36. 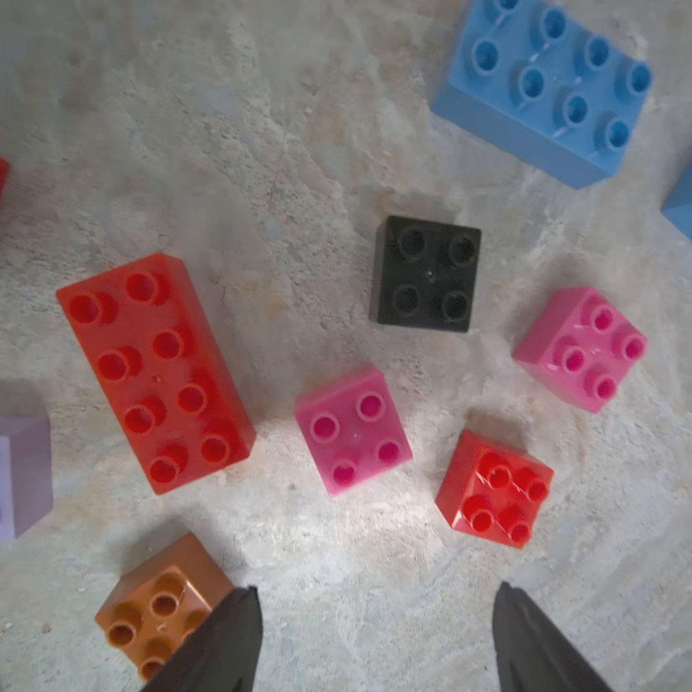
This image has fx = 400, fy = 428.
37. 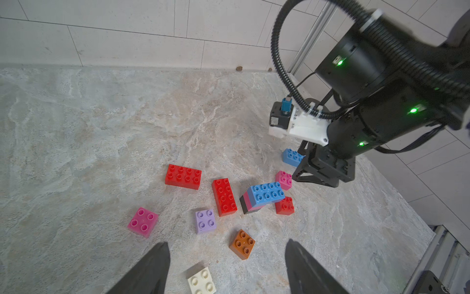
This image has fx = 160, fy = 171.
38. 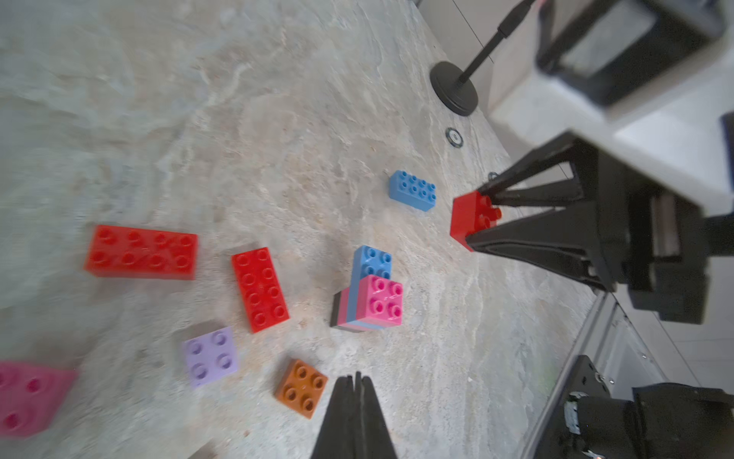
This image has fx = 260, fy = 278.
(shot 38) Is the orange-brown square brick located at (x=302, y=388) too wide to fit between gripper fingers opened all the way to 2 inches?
no
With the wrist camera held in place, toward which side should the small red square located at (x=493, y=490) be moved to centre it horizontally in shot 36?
left
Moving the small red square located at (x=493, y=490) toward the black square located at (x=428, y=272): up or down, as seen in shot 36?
up
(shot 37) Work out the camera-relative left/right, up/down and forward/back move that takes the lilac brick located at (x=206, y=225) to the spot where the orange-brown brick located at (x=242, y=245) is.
2.3 inches right, 1.3 inches down and 0.1 inches forward
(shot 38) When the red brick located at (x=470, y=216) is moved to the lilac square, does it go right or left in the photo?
left
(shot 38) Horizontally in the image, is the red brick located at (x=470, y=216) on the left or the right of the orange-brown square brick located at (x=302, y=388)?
right
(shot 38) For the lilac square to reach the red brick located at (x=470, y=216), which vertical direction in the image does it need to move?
up
